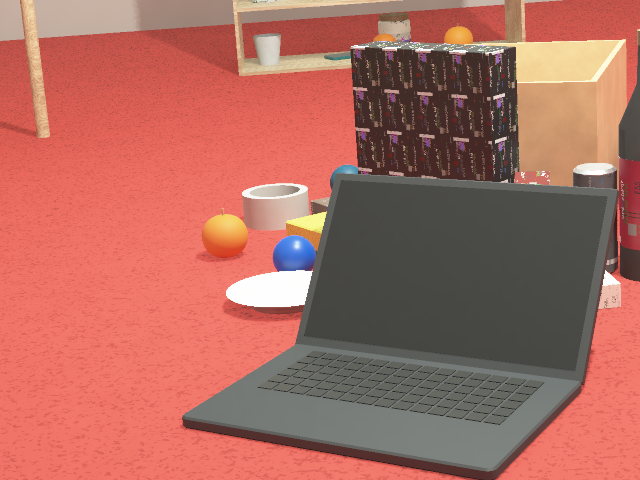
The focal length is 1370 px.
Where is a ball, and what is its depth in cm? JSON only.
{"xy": [294, 254], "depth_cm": 174.7}
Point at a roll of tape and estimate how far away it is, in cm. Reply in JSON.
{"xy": [274, 205], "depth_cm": 201.7}
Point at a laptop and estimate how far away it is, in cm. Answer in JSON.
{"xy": [433, 325], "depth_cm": 143.0}
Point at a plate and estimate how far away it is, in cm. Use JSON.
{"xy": [273, 292], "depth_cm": 171.5}
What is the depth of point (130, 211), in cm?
220.6
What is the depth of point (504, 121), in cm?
162.0
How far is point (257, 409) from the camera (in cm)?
132.4
